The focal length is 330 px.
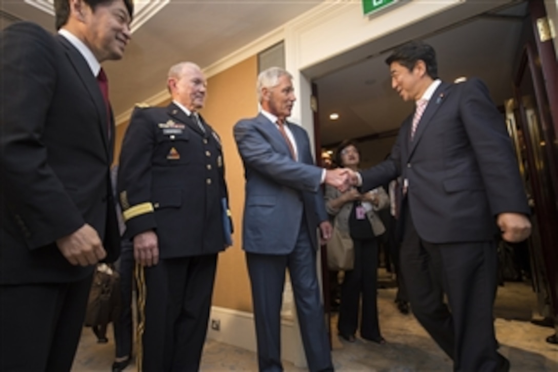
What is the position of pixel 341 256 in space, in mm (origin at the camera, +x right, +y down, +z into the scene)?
(437, 496, 2299)

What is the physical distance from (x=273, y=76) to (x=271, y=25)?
83cm

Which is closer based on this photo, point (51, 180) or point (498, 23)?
point (51, 180)

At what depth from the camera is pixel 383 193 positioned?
2586mm

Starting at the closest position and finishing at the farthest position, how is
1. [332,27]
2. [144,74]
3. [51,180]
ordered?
[51,180]
[332,27]
[144,74]

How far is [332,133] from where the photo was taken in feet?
19.5

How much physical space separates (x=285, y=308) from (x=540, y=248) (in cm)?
190

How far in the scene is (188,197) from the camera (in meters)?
1.42

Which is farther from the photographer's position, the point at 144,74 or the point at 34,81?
the point at 144,74

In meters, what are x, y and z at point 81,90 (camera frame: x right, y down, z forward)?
(-0.48, -0.23, 0.80)

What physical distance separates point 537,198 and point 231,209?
218 cm

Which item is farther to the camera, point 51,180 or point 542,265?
point 542,265

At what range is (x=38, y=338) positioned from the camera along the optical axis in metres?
0.67

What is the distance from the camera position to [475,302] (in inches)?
50.8

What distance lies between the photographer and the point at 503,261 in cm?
427

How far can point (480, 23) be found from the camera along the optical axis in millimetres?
2607

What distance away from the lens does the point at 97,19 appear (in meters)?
0.90

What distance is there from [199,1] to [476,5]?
1.61 meters

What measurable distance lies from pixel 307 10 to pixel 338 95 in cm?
195

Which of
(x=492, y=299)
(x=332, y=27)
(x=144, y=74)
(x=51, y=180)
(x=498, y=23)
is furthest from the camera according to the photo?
(x=144, y=74)

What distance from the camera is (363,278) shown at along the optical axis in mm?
2418

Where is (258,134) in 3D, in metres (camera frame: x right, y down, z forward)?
(-0.10, -0.27, 1.68)

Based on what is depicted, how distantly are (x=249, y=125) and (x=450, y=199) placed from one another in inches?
39.2
